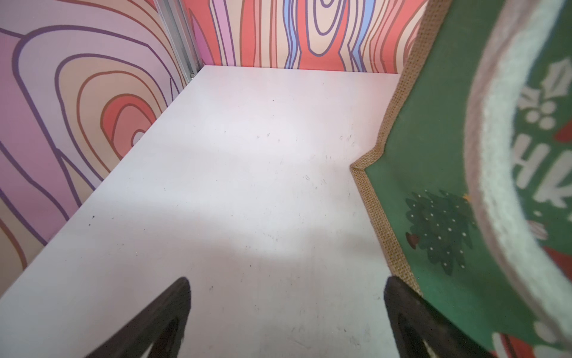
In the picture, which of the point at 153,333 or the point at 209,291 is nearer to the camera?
the point at 153,333

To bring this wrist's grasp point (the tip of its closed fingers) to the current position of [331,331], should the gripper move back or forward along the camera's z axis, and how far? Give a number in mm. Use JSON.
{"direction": "forward", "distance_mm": 42}

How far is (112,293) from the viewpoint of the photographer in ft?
0.509

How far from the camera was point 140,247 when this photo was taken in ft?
0.581

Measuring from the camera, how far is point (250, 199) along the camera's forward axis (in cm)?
20.4

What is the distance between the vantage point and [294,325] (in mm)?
140

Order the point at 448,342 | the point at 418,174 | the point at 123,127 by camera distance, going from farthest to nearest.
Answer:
the point at 123,127, the point at 418,174, the point at 448,342

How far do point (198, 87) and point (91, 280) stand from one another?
0.950 feet

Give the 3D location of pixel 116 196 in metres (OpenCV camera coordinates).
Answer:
(-0.182, 0.021, 0.212)

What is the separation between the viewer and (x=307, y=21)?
35.9cm

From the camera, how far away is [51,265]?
0.169 meters

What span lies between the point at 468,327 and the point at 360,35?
40.2 centimetres

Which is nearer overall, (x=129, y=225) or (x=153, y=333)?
(x=153, y=333)

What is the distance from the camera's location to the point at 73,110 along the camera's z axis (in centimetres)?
24.5

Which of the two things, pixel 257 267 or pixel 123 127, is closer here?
pixel 257 267

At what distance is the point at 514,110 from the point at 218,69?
16.57 inches

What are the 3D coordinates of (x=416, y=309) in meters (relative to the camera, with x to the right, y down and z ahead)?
(0.048, 0.046, 0.073)

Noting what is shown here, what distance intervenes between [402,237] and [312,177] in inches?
3.84

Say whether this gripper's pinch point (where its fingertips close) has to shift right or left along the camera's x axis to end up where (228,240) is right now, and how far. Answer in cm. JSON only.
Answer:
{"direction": "left", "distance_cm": 5.3}

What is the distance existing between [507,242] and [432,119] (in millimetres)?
88

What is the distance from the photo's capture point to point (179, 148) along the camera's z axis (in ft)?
0.837

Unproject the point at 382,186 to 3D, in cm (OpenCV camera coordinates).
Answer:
(9.2, 0.9, 19.4)

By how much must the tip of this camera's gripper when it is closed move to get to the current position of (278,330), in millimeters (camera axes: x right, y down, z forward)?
(-6, 50, 43)

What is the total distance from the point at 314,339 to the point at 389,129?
0.160 m

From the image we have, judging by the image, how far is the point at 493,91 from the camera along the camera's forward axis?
0.200 feet

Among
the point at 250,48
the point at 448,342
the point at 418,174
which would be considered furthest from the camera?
the point at 250,48

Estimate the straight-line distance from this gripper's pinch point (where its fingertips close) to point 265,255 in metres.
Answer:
0.077
